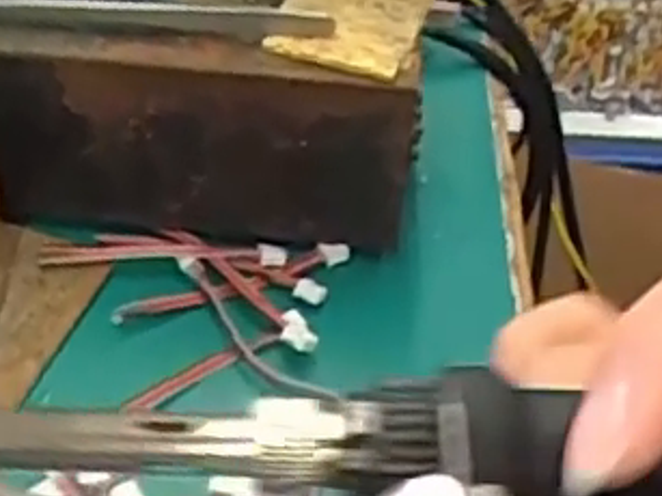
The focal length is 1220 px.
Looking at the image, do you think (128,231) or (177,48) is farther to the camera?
(128,231)

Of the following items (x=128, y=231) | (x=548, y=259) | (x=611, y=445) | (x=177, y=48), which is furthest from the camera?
(x=548, y=259)

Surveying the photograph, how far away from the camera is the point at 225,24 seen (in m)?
0.349

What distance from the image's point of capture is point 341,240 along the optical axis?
381mm

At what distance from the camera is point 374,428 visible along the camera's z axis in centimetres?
17.2

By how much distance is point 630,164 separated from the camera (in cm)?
103.7

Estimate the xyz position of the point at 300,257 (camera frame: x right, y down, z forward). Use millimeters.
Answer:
(-10, 3, 381)

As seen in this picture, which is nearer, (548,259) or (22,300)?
(22,300)

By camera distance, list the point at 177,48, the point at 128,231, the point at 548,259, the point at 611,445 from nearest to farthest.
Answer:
the point at 611,445, the point at 177,48, the point at 128,231, the point at 548,259

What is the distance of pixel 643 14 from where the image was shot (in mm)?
1179

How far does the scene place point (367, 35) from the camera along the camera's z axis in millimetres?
347

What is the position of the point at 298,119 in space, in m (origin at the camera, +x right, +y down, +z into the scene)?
(-0.009, -0.037, 0.348)

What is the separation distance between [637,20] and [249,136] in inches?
35.13

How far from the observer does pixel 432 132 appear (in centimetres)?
50.7

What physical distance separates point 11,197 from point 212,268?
68mm

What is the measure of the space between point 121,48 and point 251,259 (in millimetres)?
79

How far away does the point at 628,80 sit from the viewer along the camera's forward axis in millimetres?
1087

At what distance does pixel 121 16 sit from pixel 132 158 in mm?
43

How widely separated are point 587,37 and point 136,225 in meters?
0.817

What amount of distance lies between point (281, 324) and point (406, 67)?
8.2 cm

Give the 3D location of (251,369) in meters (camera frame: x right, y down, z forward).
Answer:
(-0.023, 0.034, 0.349)

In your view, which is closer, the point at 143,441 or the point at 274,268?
the point at 143,441

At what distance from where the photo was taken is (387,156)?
355 mm
